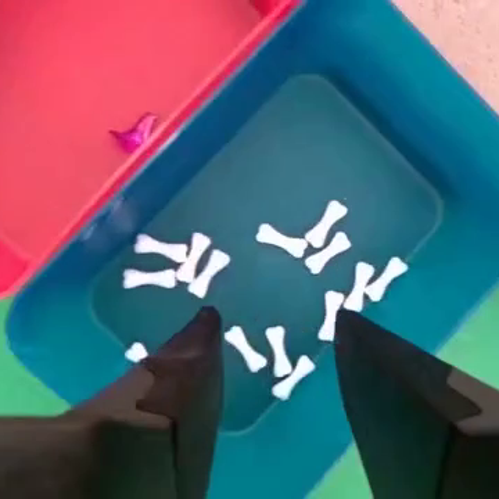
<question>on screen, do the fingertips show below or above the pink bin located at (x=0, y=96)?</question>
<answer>Below.</answer>
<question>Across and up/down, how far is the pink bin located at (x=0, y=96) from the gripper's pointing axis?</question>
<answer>Left 12.5 centimetres, up 5.0 centimetres.</answer>
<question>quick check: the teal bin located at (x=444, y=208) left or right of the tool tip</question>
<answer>Right.</answer>
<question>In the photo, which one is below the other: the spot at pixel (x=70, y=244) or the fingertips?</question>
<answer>The fingertips.</answer>
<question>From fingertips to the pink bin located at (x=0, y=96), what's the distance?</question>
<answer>~18.8 centimetres.</answer>
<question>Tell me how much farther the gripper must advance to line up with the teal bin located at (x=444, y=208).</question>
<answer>~12.0 centimetres.</answer>
